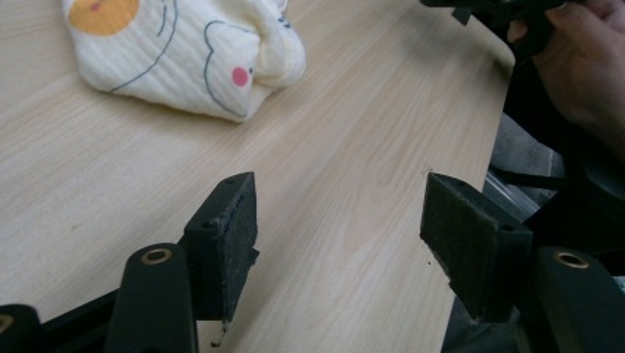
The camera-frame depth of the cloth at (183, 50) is 0.147 metres.
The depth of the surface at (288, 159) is 0.182 metres.
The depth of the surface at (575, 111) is 0.304 metres.
